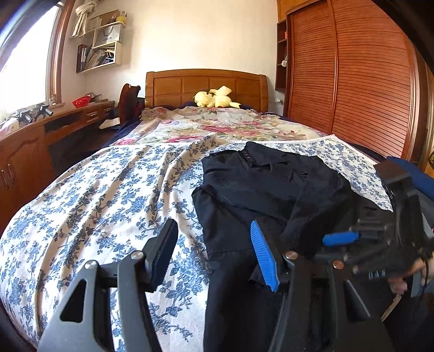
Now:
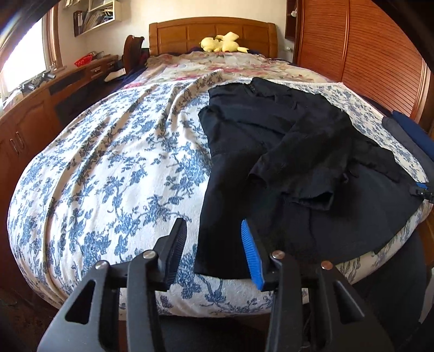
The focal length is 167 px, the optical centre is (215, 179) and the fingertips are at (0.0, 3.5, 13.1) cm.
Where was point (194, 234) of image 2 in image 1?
[196, 348]
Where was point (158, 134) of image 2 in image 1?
[150, 220]
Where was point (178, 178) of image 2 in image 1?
[173, 282]
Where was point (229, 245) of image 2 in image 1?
out of view
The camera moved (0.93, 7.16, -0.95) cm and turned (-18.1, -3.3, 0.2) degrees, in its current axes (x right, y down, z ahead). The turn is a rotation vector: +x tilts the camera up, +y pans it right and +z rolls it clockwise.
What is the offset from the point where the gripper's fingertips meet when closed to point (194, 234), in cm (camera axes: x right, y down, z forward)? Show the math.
In image 1: (196, 348)
Lens distortion: too large to triangulate
Estimated depth ≈ 15.1 cm
Right of the camera ≈ -2.0 cm
Down from the camera ≈ 5.2 cm
Offset = (right, down, depth) − fingertips = (-2.0, 5.2, 15.1) − (0.0, 3.5, 13.1) = (-2.0, 1.7, 2.0) cm
Would closing now pinch that exact spot? no
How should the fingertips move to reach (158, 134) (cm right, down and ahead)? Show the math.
In image 1: (150, 220)
Lens distortion: too large to triangulate
Estimated depth ≈ 31.3 cm
Right of the camera ≈ -11.4 cm
Down from the camera ≈ -9.1 cm
Offset = (right, down, depth) − fingertips = (-11.4, -9.1, 31.3) − (0.0, 3.5, 13.1) = (-11.4, -12.6, 18.2) cm
Would closing now pinch that exact spot? no
